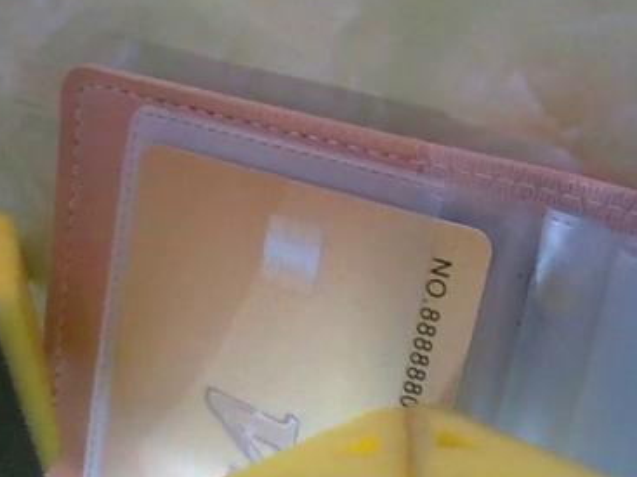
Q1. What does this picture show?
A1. An open pink card holder with clear plastic sleeves, one holding a gold card, with parts of a yellow gripper at the edges of the view.

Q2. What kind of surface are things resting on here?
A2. A pale, marble-patterned surface

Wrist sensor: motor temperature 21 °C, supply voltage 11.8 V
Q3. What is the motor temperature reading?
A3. 21 °C

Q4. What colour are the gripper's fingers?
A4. The gripper's fingers are yellow.

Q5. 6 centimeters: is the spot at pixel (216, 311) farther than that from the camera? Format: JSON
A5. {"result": true}

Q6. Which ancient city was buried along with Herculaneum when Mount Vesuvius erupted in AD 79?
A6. Pompeii

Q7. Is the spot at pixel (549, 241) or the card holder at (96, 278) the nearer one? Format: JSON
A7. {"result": "spot at pixel (549, 241)"}

